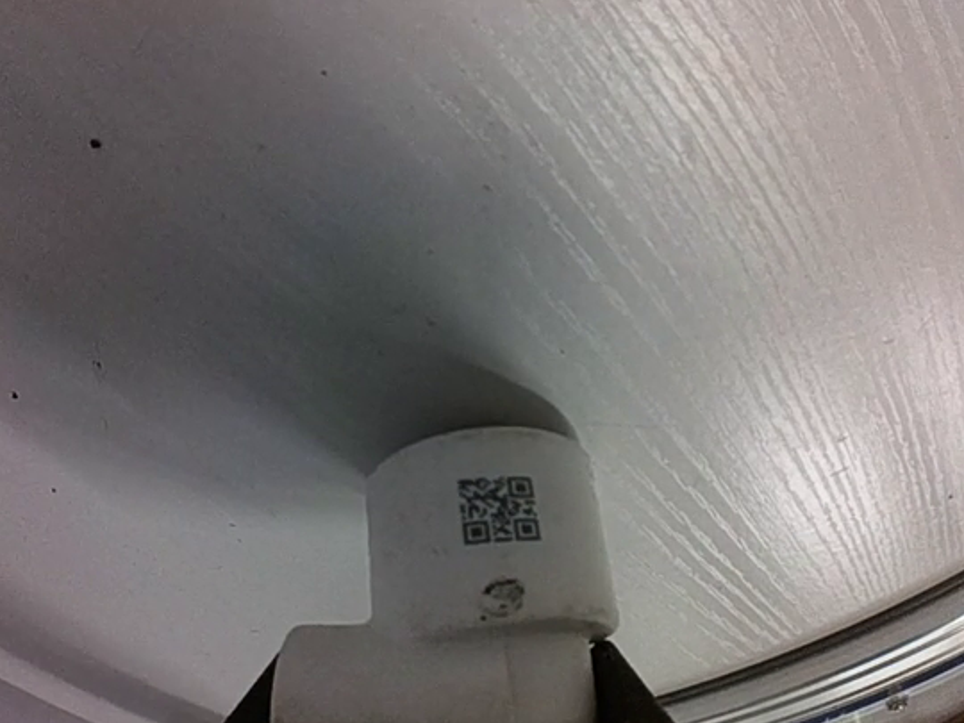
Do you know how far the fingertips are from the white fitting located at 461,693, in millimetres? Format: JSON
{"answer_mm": 27}
